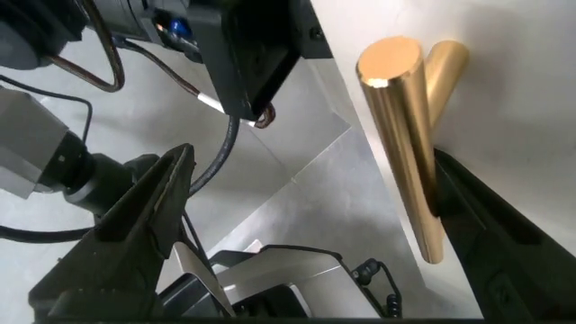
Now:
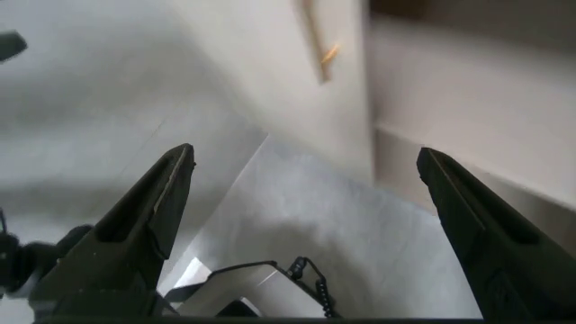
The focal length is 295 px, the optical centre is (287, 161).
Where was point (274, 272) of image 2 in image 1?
[337, 267]
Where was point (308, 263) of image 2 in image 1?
[382, 269]
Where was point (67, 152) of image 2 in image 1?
[154, 77]
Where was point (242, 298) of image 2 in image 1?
[291, 285]
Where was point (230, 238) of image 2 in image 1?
[297, 217]
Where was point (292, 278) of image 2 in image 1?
[357, 281]
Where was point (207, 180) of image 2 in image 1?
[287, 147]
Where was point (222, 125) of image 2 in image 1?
[317, 89]
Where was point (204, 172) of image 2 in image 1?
[286, 137]
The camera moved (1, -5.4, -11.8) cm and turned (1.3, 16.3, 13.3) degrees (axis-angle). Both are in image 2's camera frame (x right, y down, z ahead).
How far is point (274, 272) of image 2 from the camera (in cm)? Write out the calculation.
In image 1: (337, 267)
Lens distortion: small
Without the rotation = (337, 267) rotated by (-1.3, -16.3, -13.3) degrees = (277, 268)
Disparity in y = 268 - 272 = -4 px, too small to triangulate
Depth by eye: about 65.8 cm
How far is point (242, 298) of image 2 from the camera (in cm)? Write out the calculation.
In image 1: (291, 285)
Lens distortion: small
Without the rotation = (291, 285) rotated by (-1.3, -16.3, -13.3) degrees = (236, 301)
Disparity in x = 236 - 242 = -6 px, too small to triangulate
Depth by eye: about 65.9 cm
